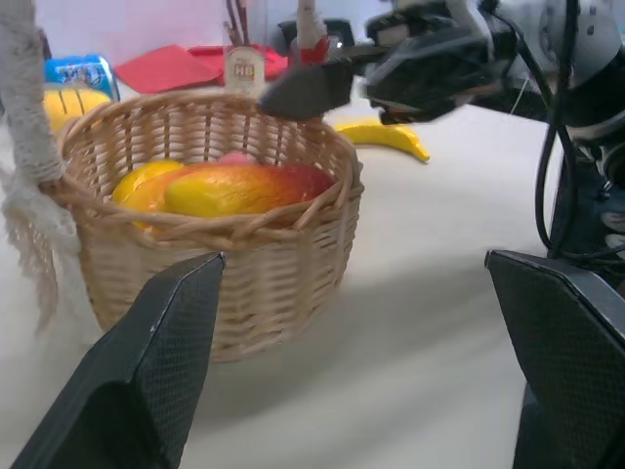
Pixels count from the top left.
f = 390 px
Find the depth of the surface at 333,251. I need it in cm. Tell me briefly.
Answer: It's roughly 21.7 cm from the lens.
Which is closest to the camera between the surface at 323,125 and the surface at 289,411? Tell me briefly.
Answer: The surface at 289,411 is nearer.
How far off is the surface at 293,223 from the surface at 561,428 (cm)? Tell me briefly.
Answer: That's roughly 13.4 cm.
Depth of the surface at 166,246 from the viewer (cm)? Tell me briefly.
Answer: I'd say 17.0 cm.
